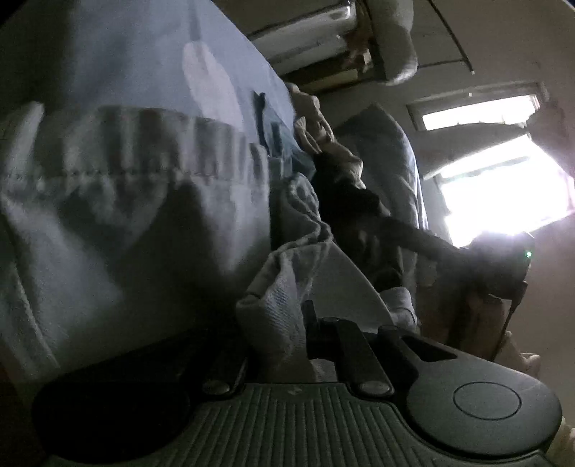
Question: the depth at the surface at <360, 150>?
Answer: about 82.6 centimeters

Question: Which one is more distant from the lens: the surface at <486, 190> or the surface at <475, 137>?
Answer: the surface at <486, 190>

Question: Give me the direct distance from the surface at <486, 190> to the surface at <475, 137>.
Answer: about 35.9 centimeters

